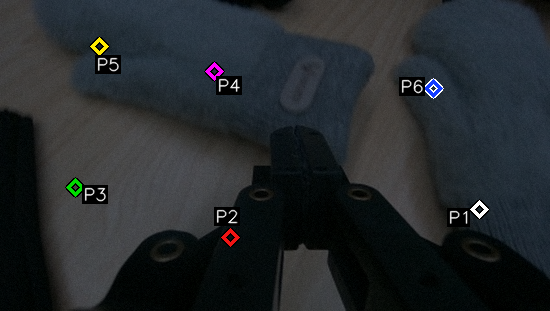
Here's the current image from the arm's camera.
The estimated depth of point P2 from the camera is 6.1 centimeters.
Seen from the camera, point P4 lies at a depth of 15.6 centimeters.
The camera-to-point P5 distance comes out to 17.0 centimeters.
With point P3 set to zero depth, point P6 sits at 2.5 centimeters.
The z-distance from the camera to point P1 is 13.9 centimeters.
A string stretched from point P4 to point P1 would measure 15.5 centimeters.
